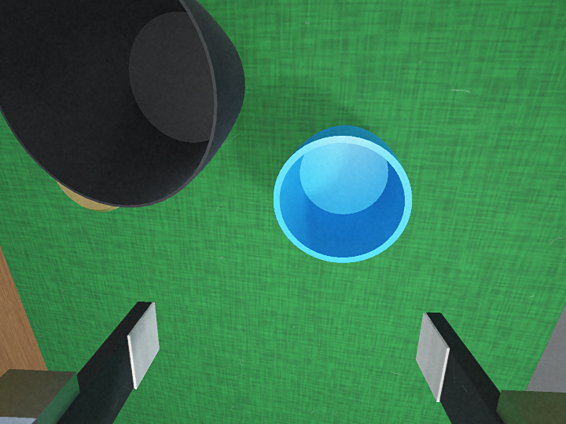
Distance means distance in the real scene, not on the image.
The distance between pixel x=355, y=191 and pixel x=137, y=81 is 22.5 centimetres.
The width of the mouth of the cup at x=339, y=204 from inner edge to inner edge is 8.7 centimetres.
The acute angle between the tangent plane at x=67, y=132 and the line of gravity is 8°.
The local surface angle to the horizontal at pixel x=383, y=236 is 89°.
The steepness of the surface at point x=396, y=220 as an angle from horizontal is 88°.
